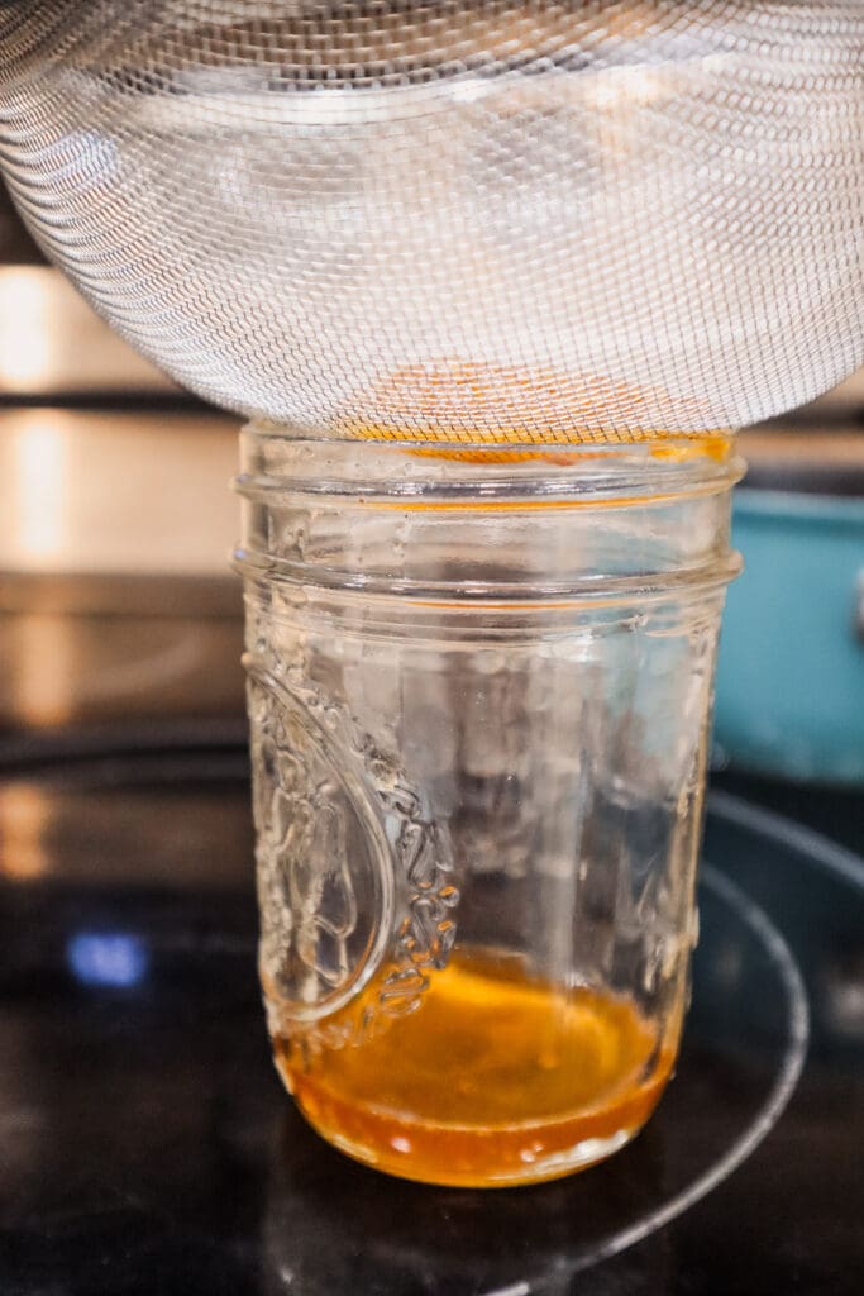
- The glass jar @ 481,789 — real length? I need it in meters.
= 0.105
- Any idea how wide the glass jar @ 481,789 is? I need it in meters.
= 0.063
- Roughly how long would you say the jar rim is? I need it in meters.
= 0.069
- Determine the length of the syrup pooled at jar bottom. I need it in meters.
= 0.053
